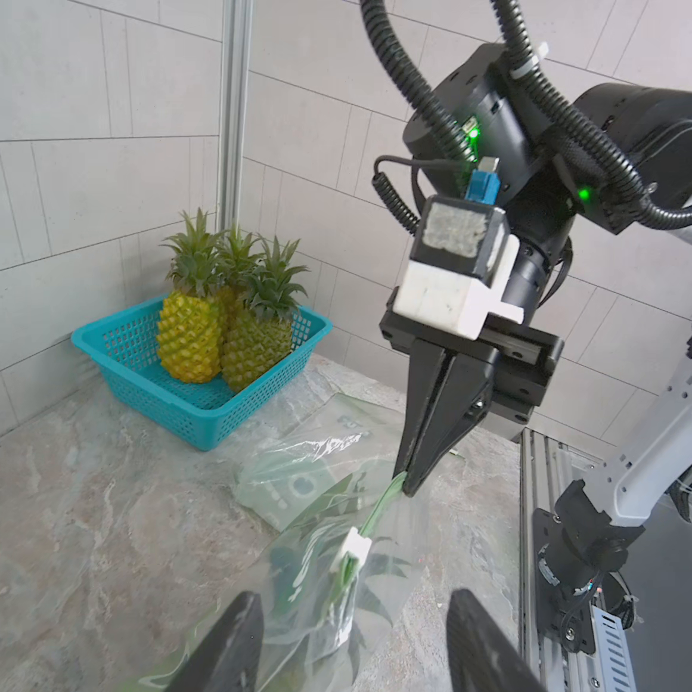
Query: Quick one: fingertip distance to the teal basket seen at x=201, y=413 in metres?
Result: The separation between the fingertips and the teal basket seen at x=201, y=413 measures 0.446 m.
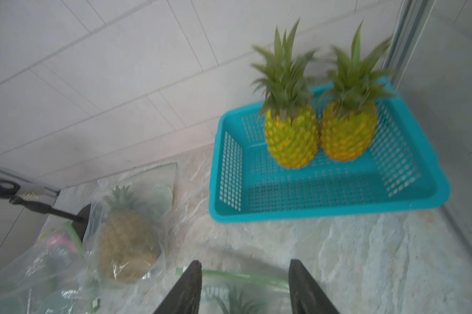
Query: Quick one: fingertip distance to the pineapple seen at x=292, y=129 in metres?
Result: The separation between the fingertips and the pineapple seen at x=292, y=129 measures 0.259 m.
